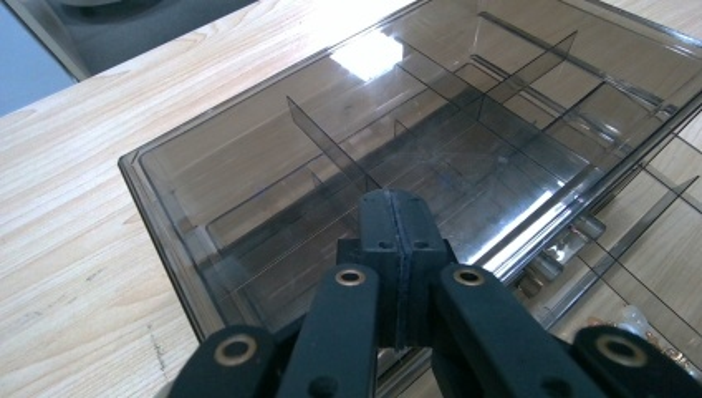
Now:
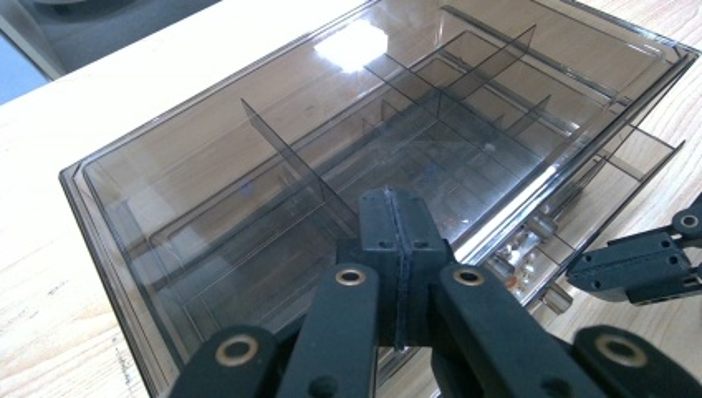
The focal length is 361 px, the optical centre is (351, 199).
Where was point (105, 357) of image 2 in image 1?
[140, 343]
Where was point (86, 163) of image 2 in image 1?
[145, 150]
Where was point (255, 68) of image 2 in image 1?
[303, 66]
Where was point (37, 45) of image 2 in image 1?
[64, 45]
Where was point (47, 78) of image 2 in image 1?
[72, 78]
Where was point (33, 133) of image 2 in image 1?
[72, 126]
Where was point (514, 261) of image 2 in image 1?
[561, 259]
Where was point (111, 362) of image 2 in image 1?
[146, 348]
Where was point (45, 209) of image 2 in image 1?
[83, 199]
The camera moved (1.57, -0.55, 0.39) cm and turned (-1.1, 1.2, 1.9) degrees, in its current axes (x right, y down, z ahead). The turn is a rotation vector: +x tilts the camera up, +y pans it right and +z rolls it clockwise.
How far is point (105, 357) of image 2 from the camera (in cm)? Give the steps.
In image 1: (140, 343)
Lens distortion: small
With the camera's turn undone = (140, 343) rotated by (1.1, -1.2, -1.9) degrees = (136, 344)
Shift in x = 136 − 105 = 31 px
Pixels from centre = 136 − 351 = -215 px
Depth = (focal length × move right − pixels from centre × move ahead) / shift = (361 × 1.57 − (-215) × 0.39) / 31 = (566.77 − (-83.85)) / 31 = 650.62 / 31 = 21.0 cm
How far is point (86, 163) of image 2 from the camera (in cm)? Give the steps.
In image 1: (145, 150)
Lens distortion: small
With the camera's turn undone = (145, 150) rotated by (1.1, -1.2, -1.9) degrees = (133, 149)
Shift in x = 133 − 86 = 47 px
Pixels from centre = 133 − 351 = -218 px
Depth = (focal length × move right − pixels from centre × move ahead) / shift = (361 × 1.57 − (-218) × 0.39) / 47 = (566.77 − (-85.02)) / 47 = 651.79 / 47 = 13.9 cm
